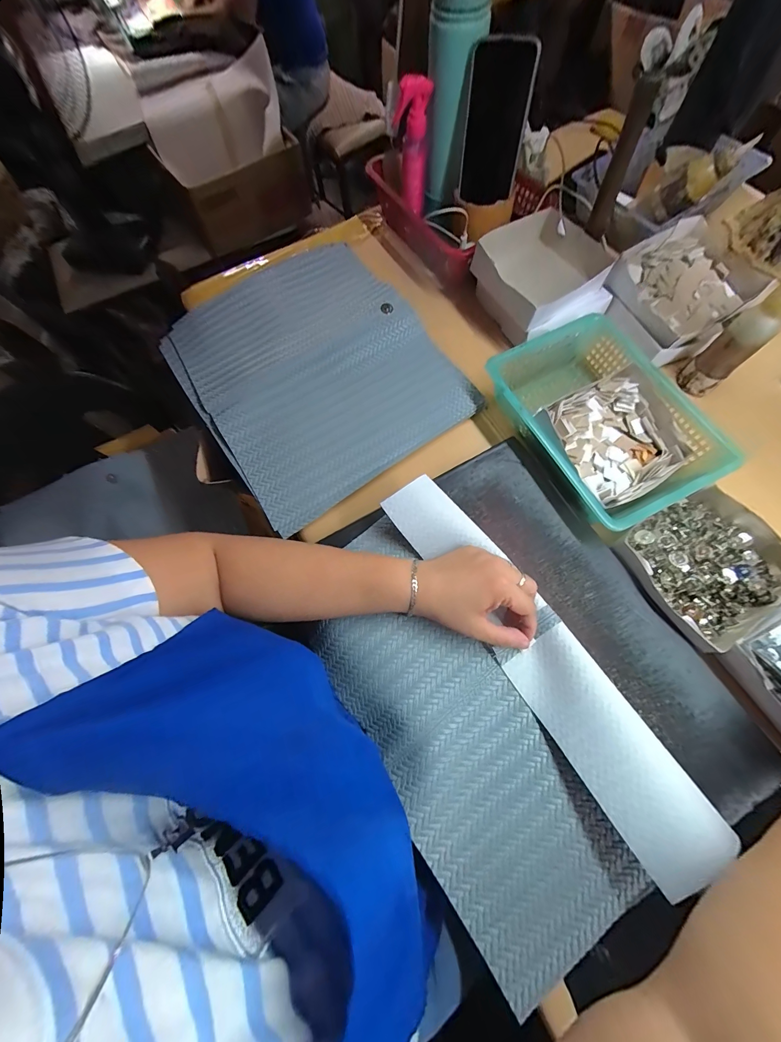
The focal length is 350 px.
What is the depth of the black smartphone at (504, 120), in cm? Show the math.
Edge pixels: (510, 34), (479, 206)
True span across the view ≈ 22.7 cm
Span in the image = √((510 − 479)² + (206 − 34)²) = 175 px
Distance = focal length × true span ÷ span in the image = 350 × 22.7 ÷ 175 = 45.4 cm
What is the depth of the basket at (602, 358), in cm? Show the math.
Edge pixels: (544, 335), (678, 501)
True span across the view ≈ 25.7 cm
Span in the image = √((678 − 544)² + (501 − 335)²) = 213 px
Distance = focal length × true span ÷ span in the image = 350 × 25.7 ÷ 213 = 42.2 cm
